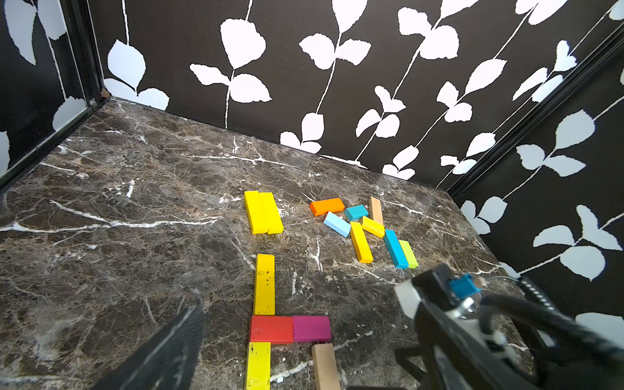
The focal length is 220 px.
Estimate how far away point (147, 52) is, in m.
0.491
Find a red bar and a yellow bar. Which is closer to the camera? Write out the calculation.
Red bar: at (271, 328), depth ≈ 30.3 cm
Yellow bar: at (362, 249), depth ≈ 47.1 cm
Depths: 30.3 < 47.1
Closer: red bar
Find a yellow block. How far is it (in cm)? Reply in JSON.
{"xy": [265, 262], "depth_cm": 36.4}
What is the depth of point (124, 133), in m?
0.448
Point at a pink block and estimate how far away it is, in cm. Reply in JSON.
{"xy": [310, 327], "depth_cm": 32.4}
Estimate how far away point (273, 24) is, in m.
0.492
